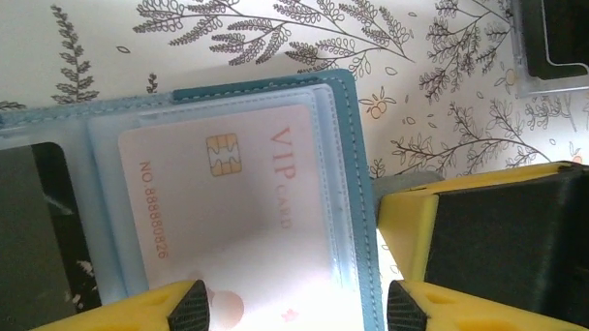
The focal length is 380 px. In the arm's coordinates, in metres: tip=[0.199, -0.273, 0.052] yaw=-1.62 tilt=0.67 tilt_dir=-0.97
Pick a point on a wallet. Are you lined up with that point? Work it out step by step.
Wallet: pixel (233, 187)
Spot straight below the gripper: (260, 271)
Error right in the image ≈ -0.007 m
Error up in the image ≈ 0.026 m
Image right, in the arm's axes = (cos(yaw), sin(yaw)) = (cos(-1.62), sin(-1.62)) = (-0.049, -0.999)
Image up, in the arm's axes = (-sin(yaw), cos(yaw)) = (0.999, -0.049)
Move = error right * image right + error up * image up = -0.007 * (-0.049, -0.999) + 0.026 * (0.999, -0.049) = (0.026, 0.006) m
Goal = tip + move = (0.199, -0.273) + (0.026, 0.006) = (0.225, -0.267) m
Distance to move = sqrt(0.026^2 + 0.006^2) = 0.027 m
Lined up (within 0.02 m)? 0.027 >= 0.02, so no
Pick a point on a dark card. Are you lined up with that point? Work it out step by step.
Dark card: pixel (35, 269)
Spot straight below the gripper: (260, 271)
Error right in the image ≈ -0.056 m
Error up in the image ≈ 0.008 m
Image right, in the arm's axes = (cos(yaw), sin(yaw)) = (cos(-1.62), sin(-1.62)) = (-0.049, -0.999)
Image up, in the arm's axes = (-sin(yaw), cos(yaw)) = (0.999, -0.049)
Move = error right * image right + error up * image up = -0.056 * (-0.049, -0.999) + 0.008 * (0.999, -0.049) = (0.011, 0.056) m
Goal = tip + move = (0.199, -0.273) + (0.011, 0.056) = (0.210, -0.217) m
Distance to move = sqrt(0.011^2 + 0.056^2) = 0.057 m
Lined up (within 0.02 m)? 0.057 >= 0.02, so no
